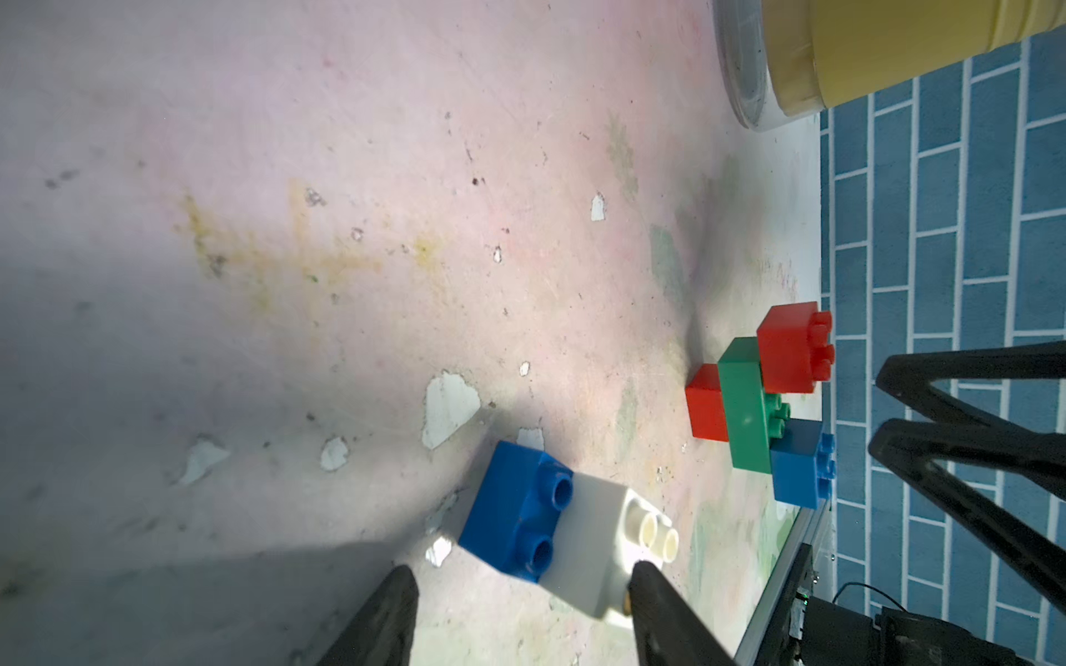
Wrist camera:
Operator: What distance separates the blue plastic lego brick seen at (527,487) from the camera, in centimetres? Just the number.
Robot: 10.1
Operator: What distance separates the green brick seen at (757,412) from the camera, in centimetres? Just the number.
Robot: 18.5
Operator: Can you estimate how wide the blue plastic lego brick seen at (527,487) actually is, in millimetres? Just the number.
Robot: 24
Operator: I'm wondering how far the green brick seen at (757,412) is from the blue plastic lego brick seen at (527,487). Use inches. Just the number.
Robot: 5.6
